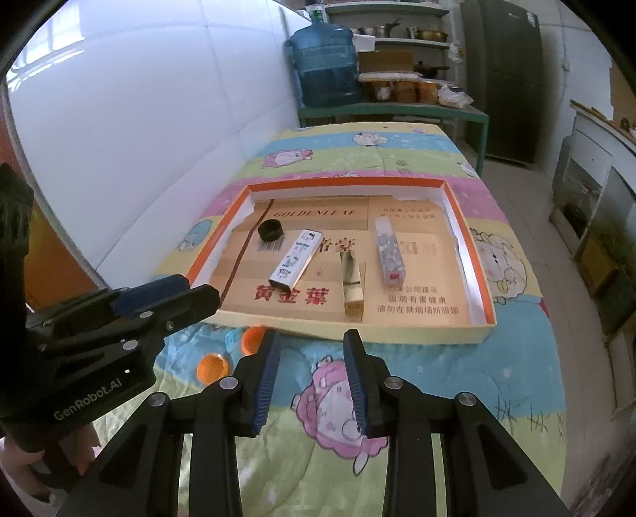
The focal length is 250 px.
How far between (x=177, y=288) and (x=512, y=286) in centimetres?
31.3

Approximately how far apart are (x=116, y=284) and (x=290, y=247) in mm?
245

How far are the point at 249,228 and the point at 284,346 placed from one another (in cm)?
18.2

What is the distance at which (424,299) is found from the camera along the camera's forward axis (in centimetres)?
21.4

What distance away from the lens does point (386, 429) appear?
0.064 m

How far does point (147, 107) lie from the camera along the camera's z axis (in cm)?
24.8

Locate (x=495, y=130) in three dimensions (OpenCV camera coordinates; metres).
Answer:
(1.420, -1.108, 1.281)

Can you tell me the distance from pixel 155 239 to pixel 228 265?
0.150 m

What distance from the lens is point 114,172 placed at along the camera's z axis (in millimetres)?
227

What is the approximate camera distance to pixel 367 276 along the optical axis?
0.790 ft

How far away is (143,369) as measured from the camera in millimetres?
70

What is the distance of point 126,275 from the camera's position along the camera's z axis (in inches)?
10.57

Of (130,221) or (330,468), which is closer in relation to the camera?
(330,468)

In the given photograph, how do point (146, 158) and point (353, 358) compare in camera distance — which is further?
point (146, 158)

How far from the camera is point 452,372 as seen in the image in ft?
0.536

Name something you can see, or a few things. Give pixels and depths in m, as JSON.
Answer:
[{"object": "patterned box", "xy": [389, 252], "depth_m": 0.231}, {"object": "white Hello Kitty box", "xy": [296, 263], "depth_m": 0.252}, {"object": "black cap", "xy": [271, 230], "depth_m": 0.295}, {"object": "shallow orange-rimmed tray", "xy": [342, 183], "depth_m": 0.333}, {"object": "gold box", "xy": [352, 282], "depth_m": 0.220}]

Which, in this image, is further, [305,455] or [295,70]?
[295,70]

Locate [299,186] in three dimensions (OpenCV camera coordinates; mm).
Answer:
(-20, -128, 350)
